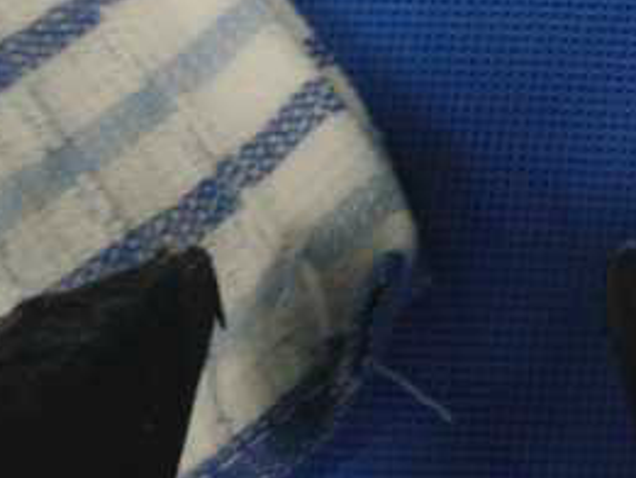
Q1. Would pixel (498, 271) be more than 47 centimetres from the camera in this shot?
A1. No

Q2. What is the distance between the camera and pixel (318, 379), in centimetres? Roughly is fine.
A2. 18 centimetres

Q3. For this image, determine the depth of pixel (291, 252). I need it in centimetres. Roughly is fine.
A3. 18 centimetres

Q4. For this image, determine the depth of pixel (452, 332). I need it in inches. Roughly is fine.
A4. 7 inches

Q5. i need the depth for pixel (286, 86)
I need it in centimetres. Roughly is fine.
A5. 19 centimetres

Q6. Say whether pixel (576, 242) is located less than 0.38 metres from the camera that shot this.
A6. Yes

